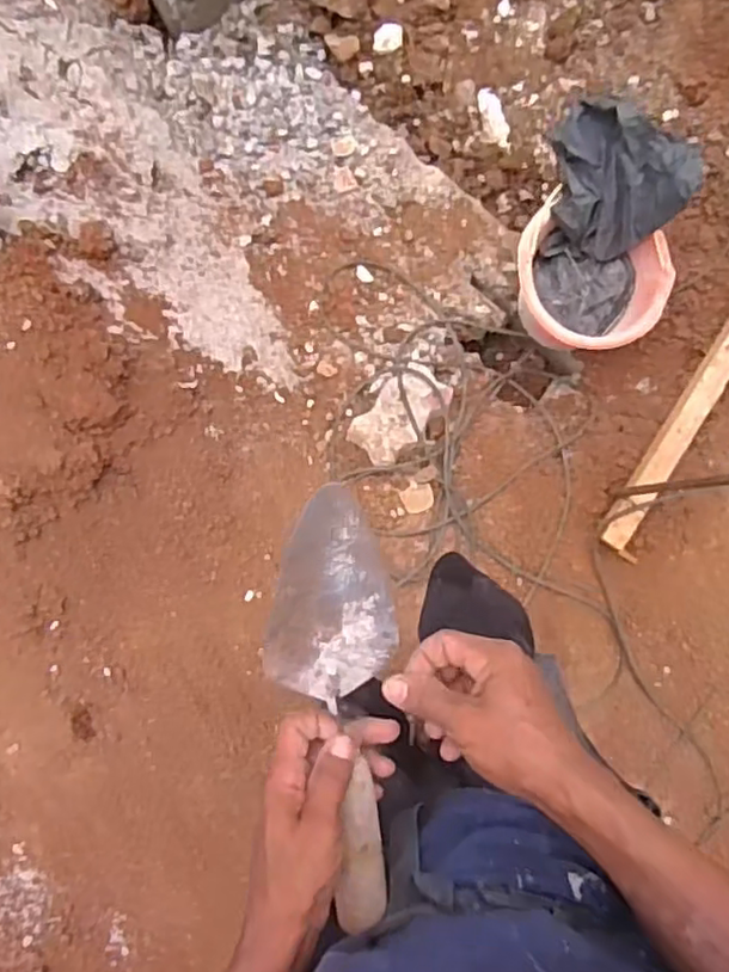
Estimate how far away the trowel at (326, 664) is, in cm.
48.5
